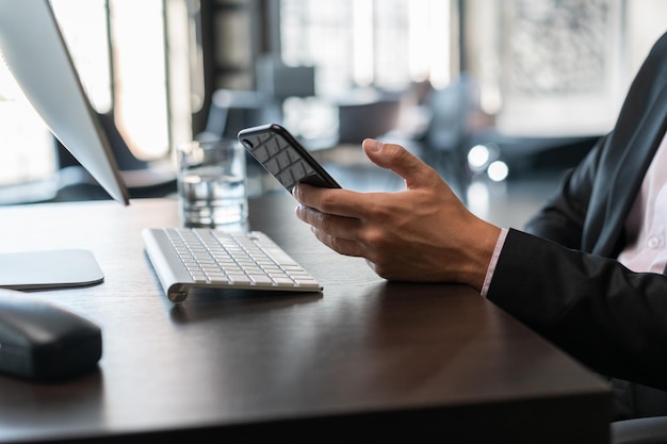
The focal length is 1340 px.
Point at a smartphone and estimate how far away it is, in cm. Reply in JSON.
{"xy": [285, 157], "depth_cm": 120.7}
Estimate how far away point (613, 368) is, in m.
1.241
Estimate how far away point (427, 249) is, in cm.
124.6
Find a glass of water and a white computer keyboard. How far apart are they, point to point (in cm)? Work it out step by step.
Glass of water: pixel (212, 183), depth ≈ 175.0 cm
White computer keyboard: pixel (221, 262), depth ≈ 128.5 cm
Offset in the image plane ≈ 10.2 cm
Depth offset = 175.0 - 128.5 = 46.5 cm
Distance = √(offset in the image plane² + depth offset²) = √(10.2² + 46.5²) = 47.6 cm
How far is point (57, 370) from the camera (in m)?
0.978
